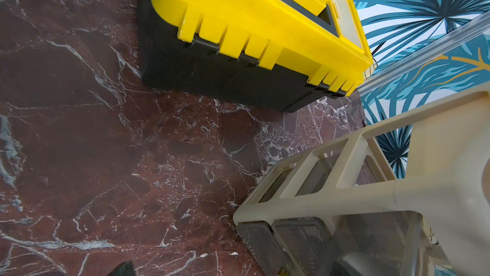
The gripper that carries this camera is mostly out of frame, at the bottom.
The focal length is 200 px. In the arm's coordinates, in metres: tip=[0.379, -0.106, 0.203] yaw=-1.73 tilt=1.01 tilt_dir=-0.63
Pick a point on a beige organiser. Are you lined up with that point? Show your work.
Beige organiser: at (462, 184)
Going straight down, the gripper lands at: (139, 254)
Offset right in the picture ≈ 0.115 m
Offset up in the picture ≈ 0.040 m
Picture right, in the arm's axes = (cos(yaw), sin(yaw)) = (cos(-1.73), sin(-1.73)) = (-0.159, -0.987)
Picture up, in the arm's axes = (-sin(yaw), cos(yaw)) = (0.987, -0.159)
Move = offset right × picture right + offset up × picture up = 0.115 × (-0.159, -0.987) + 0.040 × (0.987, -0.159) = (0.021, -0.120) m
New position = tip + move = (0.379, -0.106) + (0.021, -0.120) = (0.400, -0.226) m
Length of the move = √(0.021² + (-0.120)²) = 0.122 m
Lined up (within 0.02 m)? 0.122 ≥ 0.02, so no
